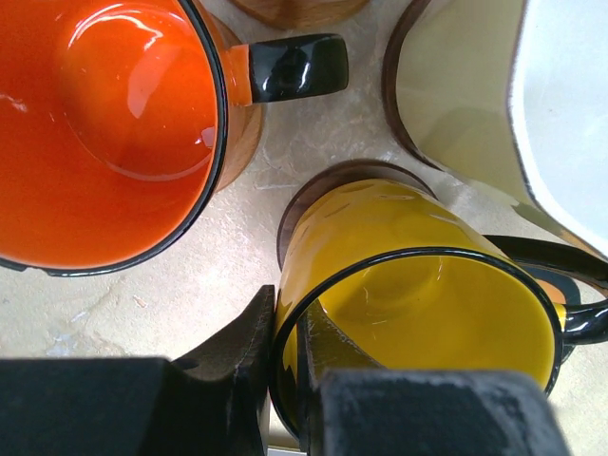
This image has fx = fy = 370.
The spot at pixel (487, 353) or the spot at pixel (494, 152): which one is farther away from the camera? Reply in plain English. Answer: Of the spot at pixel (487, 353) and the spot at pixel (494, 152), the more distant from the viewpoint is the spot at pixel (487, 353).
Which one is deeper in the image, the spot at pixel (537, 339) or the spot at pixel (78, 161)? Reply in plain English. Answer: Of the pair the spot at pixel (78, 161) and the spot at pixel (537, 339), the one farther out is the spot at pixel (78, 161).
Are the camera and the spot at pixel (228, 423) separated by more than 6.9 cm? True or false? Answer: False
Quick sanity check: the spot at pixel (443, 45) more than 21 cm out from the camera? True or false? Answer: False
